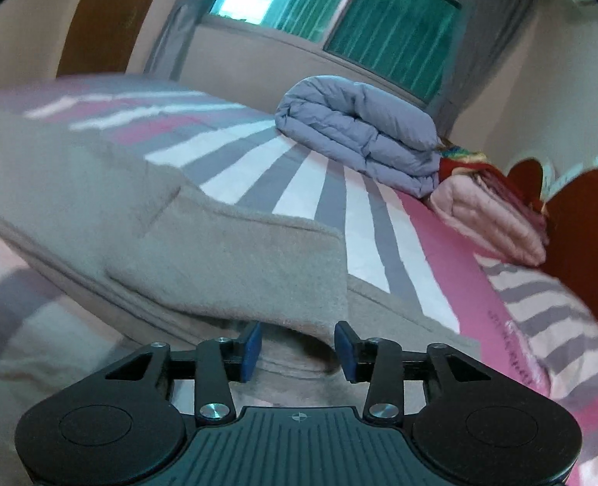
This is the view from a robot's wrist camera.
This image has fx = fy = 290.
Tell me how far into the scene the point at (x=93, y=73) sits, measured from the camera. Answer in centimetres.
Close to 145.0 cm.
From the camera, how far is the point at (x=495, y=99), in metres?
Its depth is about 1.400 m.
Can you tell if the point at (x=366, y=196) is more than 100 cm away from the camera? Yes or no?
no
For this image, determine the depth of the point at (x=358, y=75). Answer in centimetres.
About 150.8 cm.
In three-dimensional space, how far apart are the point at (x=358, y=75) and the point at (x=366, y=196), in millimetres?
Best guess: 1321 mm.
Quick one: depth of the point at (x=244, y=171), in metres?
0.421 m, roughly.
